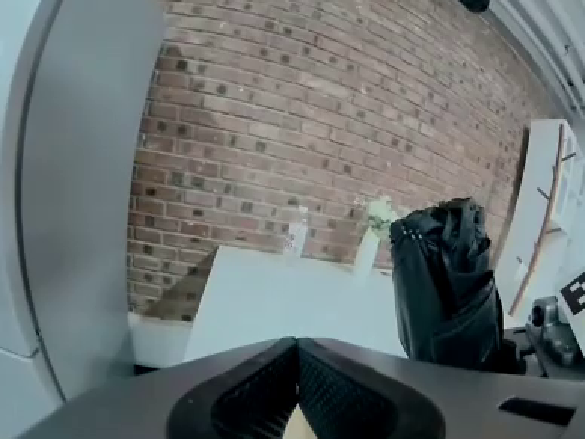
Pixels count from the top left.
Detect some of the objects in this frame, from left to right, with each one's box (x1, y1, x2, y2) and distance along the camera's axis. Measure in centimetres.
- white bottle: [283, 207, 308, 258], 79.0 cm
- white flower vase: [353, 229, 381, 281], 85.7 cm
- black plastic bag: [391, 198, 523, 373], 13.2 cm

